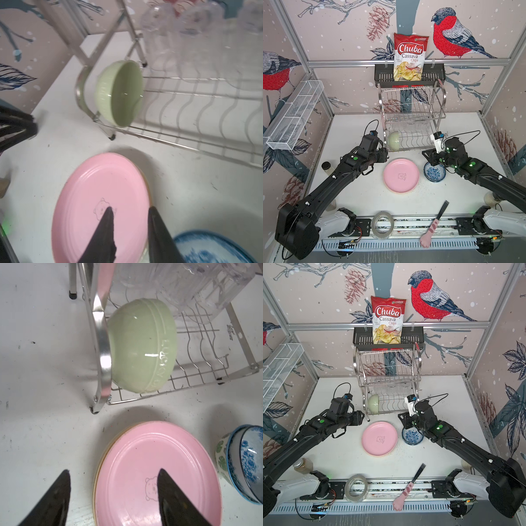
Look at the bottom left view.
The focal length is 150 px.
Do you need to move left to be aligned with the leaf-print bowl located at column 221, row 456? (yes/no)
No
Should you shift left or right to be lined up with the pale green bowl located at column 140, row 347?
Right
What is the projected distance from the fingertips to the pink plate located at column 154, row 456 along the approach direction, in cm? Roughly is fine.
12 cm
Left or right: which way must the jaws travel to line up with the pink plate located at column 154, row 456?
Right
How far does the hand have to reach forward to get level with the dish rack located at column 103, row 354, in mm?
74 mm
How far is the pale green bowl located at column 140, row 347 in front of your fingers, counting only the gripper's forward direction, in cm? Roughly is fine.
10 cm
